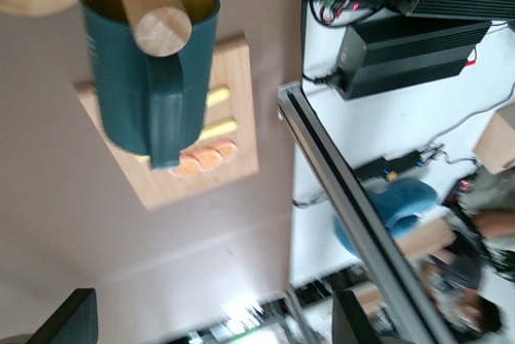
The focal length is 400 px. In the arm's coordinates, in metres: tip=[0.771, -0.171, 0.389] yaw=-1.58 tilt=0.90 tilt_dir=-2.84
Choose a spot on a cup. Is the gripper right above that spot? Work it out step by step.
Cup: pixel (152, 97)
Spot straight below the gripper: (158, 149)
Error right in the image ≈ 0.004 m
Error up in the image ≈ 0.039 m
Image right, in the arm's axes = (cos(yaw), sin(yaw)) = (cos(-1.58), sin(-1.58)) = (-0.009, -1.000)
Image up, in the arm's axes = (-sin(yaw), cos(yaw)) = (1.000, -0.009)
Move = error right × image right + error up × image up = 0.004 × (-0.009, -1.000) + 0.039 × (1.000, -0.009) = (0.039, -0.004) m
Target = tip + move = (0.771, -0.171) + (0.039, -0.004) = (0.810, -0.175) m
Distance to move = √(0.039² + (-0.004)²) = 0.039 m
Lined up (within 0.02 m)? 0.039 ≥ 0.02, so no
